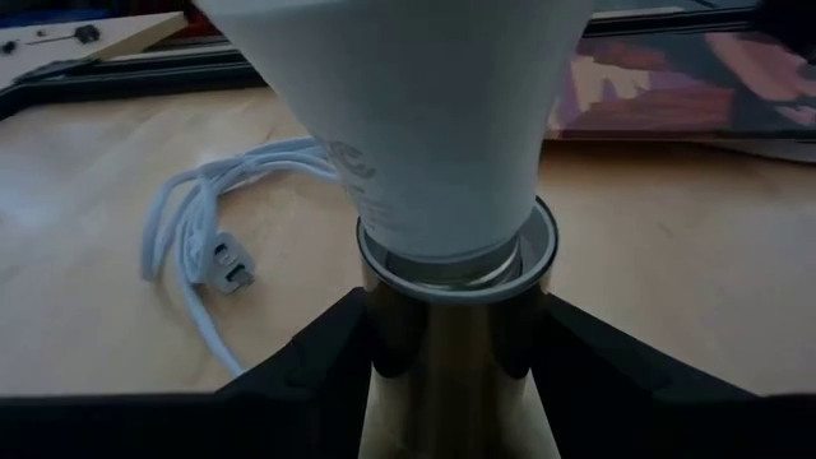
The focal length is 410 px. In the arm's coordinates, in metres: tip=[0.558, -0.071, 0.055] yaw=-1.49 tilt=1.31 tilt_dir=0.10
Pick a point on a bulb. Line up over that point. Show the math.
Bulb: at (415, 80)
Going straight down, the gripper lands at: (451, 407)
Gap right in the image ~ -0.005 m
Gap up in the image ~ -0.034 m (measured parallel to the ground, though from here the point appears above the landing spot)
Image right, in the arm's axes = (cos(yaw), sin(yaw)) = (cos(-1.49), sin(-1.49)) = (0.081, -0.997)
Image up, in the arm's axes = (-sin(yaw), cos(yaw)) = (0.997, 0.081)
Move = gap right * image right + gap up * image up = -0.005 * (0.081, -0.997) + (-0.034) * (0.997, 0.081) = (-0.034, 0.002) m
New position = tip + move = (0.558, -0.071) + (-0.034, 0.002) = (0.524, -0.069) m
Distance to move = sqrt((-0.034)**2 + 0.002**2) = 0.034 m
Lined up before moving (within 0.02 m)? 0.034 >= 0.02, so no
